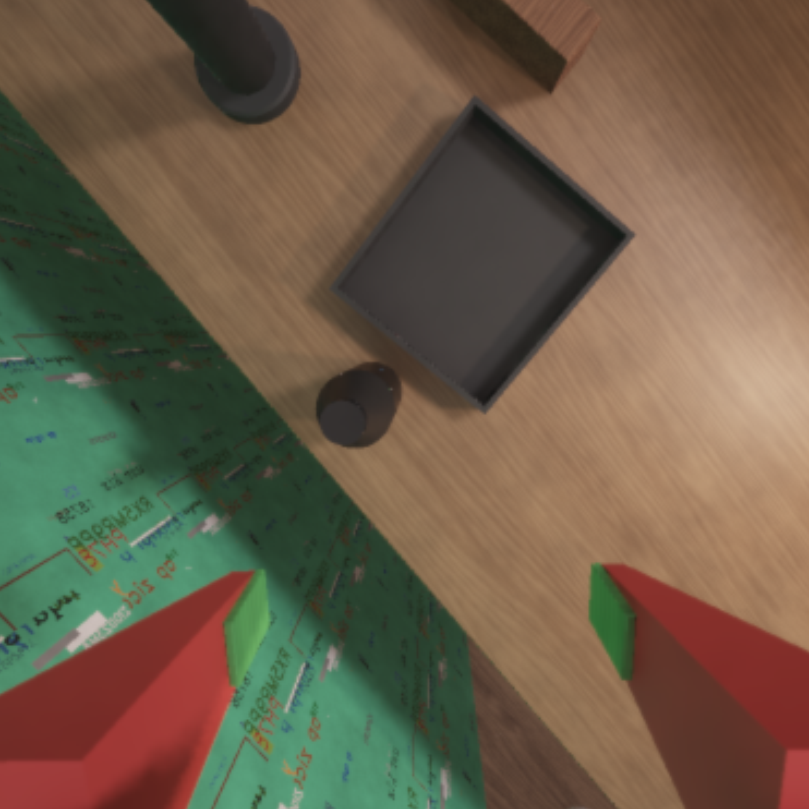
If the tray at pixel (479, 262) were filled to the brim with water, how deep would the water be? ~2.4 cm
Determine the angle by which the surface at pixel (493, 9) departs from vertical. ~1°
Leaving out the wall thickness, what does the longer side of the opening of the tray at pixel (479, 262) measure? ~19.6 cm
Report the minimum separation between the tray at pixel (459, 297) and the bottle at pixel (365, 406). ~2.4 cm
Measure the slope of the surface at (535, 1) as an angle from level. ~0°
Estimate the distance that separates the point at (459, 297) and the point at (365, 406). ~18.4 cm
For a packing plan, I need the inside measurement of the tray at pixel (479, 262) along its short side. ~17.3 cm
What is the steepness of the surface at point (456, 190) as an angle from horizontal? ~0°
